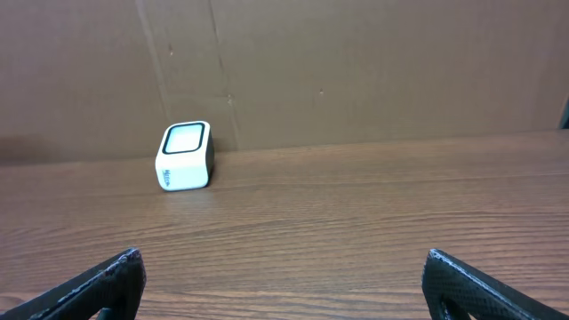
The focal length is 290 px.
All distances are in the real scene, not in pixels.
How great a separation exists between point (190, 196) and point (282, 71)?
29.8 centimetres

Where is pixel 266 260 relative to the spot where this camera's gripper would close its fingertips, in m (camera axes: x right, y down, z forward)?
(-0.019, 0.086, 0.250)

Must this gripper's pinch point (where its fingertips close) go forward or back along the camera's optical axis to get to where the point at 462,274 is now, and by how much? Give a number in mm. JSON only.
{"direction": "back", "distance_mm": 20}

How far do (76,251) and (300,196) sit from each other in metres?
0.327

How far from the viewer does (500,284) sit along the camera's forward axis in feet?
0.223

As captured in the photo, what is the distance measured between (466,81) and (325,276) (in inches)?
19.04

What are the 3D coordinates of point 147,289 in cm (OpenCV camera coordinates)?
(-15.2, 14.8, 32.4)

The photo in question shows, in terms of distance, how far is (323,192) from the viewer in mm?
465

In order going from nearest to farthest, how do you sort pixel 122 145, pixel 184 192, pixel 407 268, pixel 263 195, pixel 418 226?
1. pixel 407 268
2. pixel 418 226
3. pixel 263 195
4. pixel 184 192
5. pixel 122 145

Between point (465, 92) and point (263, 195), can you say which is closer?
point (263, 195)

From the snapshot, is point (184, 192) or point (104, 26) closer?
point (184, 192)

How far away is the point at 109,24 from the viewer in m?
0.563

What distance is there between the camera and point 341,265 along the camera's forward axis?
12.83 inches

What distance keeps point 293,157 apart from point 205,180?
18.5 centimetres

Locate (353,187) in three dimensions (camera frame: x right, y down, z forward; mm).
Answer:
(116, 46, 470)

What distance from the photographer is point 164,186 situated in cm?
51.1

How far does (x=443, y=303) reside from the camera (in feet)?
0.274

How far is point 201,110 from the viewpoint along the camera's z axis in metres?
0.627

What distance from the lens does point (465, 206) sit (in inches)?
15.58

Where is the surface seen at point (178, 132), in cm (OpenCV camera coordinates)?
(-19.9, -5.1, 55.2)

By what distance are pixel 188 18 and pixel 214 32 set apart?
5.4 centimetres

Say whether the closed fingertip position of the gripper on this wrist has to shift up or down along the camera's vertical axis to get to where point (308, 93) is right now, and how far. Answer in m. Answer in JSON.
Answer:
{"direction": "up", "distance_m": 0.168}

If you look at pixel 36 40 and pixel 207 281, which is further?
pixel 36 40

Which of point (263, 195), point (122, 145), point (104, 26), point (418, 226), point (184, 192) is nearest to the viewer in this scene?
point (418, 226)

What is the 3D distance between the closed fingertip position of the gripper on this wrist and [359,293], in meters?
0.234

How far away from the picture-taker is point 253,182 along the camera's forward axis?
0.516 metres

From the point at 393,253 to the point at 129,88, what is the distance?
600 millimetres
